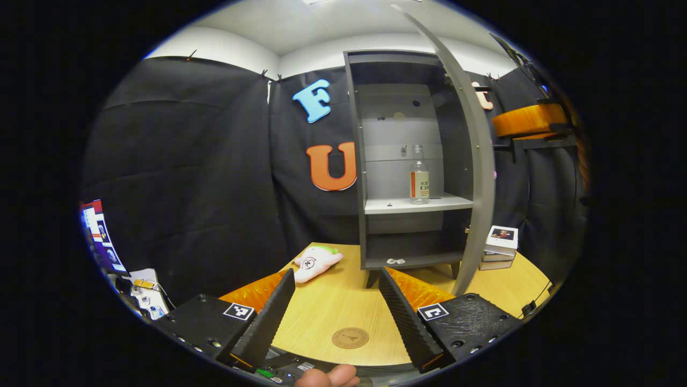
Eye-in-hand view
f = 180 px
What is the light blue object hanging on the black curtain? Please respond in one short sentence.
It is a decorative letter F.
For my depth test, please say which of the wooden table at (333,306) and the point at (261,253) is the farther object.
the point at (261,253)
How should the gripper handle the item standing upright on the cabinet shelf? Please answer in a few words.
Grasp gently, keeping it upright.
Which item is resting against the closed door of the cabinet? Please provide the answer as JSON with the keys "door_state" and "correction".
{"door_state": "open", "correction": "The cabinet door is not closed; it stands open, so nothing can be resting against a closed door."}
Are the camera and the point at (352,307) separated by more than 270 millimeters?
yep
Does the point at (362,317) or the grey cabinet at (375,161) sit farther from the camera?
the grey cabinet at (375,161)
